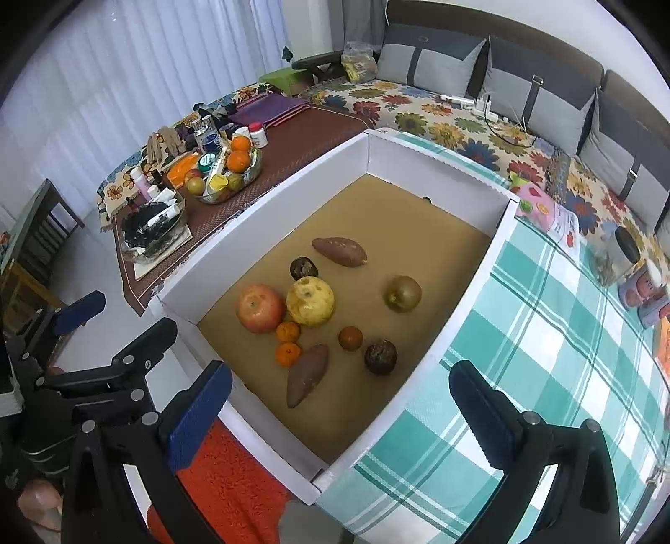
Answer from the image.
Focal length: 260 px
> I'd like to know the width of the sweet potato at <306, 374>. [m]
0.04
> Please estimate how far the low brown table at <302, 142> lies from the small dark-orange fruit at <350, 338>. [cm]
71
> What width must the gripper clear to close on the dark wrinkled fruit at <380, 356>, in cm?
4
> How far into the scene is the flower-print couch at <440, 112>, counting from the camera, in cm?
83
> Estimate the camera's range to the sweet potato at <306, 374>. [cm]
29
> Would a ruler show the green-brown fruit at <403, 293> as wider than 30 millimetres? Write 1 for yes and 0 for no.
1
